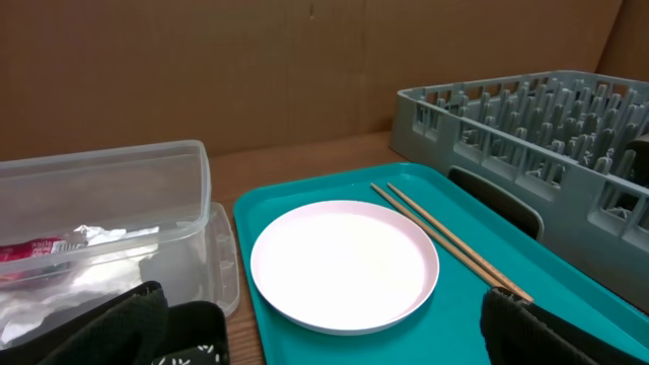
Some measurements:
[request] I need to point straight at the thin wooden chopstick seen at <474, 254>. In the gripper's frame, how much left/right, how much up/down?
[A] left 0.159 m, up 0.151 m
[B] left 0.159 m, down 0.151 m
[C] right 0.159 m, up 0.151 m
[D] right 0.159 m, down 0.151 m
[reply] D
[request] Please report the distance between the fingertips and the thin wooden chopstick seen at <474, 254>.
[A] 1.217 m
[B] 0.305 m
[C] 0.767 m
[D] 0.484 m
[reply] B
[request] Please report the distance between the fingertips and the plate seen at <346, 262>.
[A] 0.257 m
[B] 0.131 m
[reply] A
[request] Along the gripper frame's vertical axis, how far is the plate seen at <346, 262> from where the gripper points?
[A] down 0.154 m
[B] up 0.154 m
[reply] A
